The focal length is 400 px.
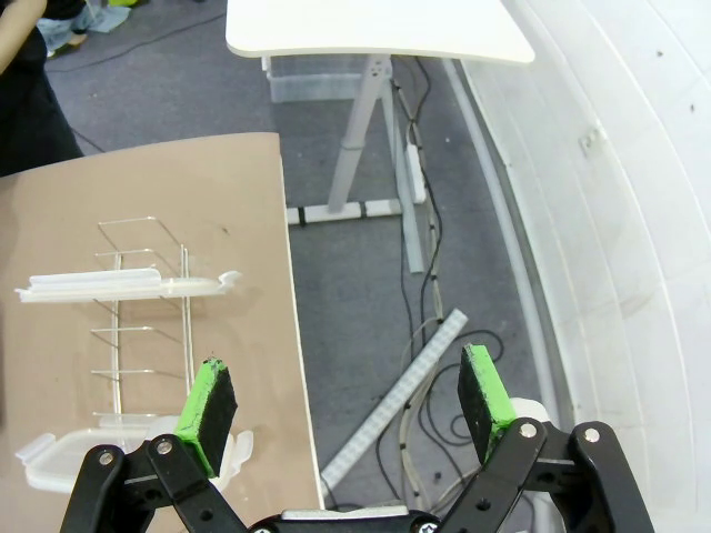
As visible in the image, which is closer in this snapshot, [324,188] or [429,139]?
[324,188]

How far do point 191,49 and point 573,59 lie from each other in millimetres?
1835

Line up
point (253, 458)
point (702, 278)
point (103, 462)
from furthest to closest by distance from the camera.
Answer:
point (702, 278), point (253, 458), point (103, 462)

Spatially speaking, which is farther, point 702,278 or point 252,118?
point 252,118

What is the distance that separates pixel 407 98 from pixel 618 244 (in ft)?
4.39

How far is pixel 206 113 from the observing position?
166.7 centimetres

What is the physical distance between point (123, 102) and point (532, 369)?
2255 mm

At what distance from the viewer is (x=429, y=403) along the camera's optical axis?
4.992 feet

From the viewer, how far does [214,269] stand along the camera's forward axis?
461 mm

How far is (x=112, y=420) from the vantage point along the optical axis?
0.37m

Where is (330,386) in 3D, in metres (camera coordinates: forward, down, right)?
(1.461, 0.426, -0.110)

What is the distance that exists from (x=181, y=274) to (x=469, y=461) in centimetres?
143.1

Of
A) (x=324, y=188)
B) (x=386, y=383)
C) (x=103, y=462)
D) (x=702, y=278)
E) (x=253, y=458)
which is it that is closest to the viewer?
(x=103, y=462)

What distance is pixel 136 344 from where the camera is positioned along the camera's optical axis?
0.41 metres

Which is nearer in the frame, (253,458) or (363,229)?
(253,458)

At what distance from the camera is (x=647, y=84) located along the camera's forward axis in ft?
2.87

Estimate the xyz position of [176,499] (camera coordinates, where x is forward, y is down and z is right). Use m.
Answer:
(0.072, 0.050, -0.040)

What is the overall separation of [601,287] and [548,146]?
23.18 inches

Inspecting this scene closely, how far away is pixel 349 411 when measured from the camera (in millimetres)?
1440

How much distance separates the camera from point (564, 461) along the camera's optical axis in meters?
0.08

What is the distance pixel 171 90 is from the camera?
1671 mm

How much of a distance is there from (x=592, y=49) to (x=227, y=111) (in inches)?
60.78

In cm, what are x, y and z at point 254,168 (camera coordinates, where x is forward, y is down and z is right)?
(52.3, -14.2, -14.2)
